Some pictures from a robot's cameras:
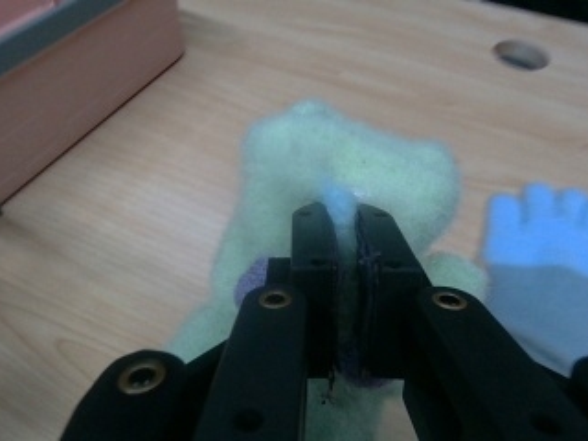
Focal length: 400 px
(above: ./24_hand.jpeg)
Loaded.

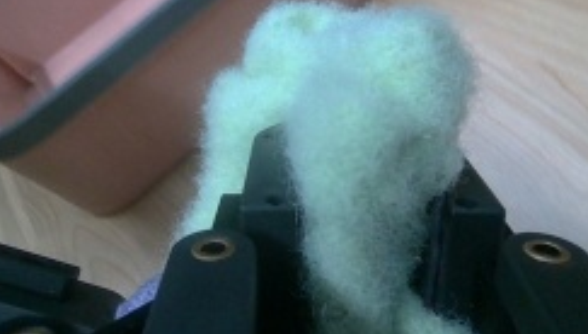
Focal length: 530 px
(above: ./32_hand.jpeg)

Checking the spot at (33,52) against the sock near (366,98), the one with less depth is the sock near (366,98).
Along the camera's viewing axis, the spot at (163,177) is 30 cm out.
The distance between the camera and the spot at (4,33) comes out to 36 cm.
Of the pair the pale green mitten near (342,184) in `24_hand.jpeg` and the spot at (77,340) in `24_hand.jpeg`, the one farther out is the spot at (77,340) in `24_hand.jpeg`.
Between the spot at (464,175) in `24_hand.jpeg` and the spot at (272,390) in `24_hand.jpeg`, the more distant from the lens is the spot at (464,175) in `24_hand.jpeg`.
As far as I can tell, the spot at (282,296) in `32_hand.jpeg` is 8 cm from the camera.
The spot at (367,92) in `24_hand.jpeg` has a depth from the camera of 33 cm.
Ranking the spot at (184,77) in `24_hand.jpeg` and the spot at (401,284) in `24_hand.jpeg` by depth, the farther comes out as the spot at (184,77) in `24_hand.jpeg`.
